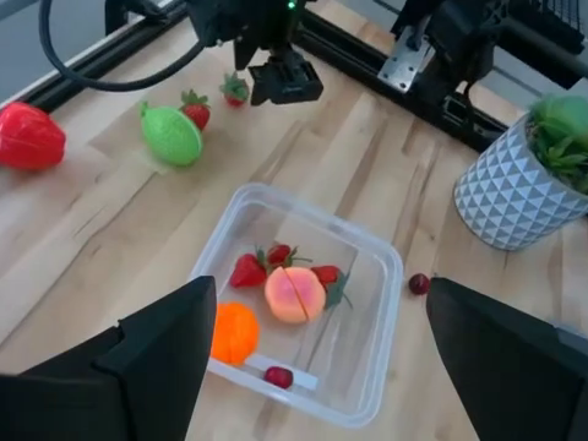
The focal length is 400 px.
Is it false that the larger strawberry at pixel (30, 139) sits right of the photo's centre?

yes

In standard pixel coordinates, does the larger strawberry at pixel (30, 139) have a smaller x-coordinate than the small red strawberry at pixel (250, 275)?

yes

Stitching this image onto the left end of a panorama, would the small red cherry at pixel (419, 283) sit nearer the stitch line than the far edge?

yes

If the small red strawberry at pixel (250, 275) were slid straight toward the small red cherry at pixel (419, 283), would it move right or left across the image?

right

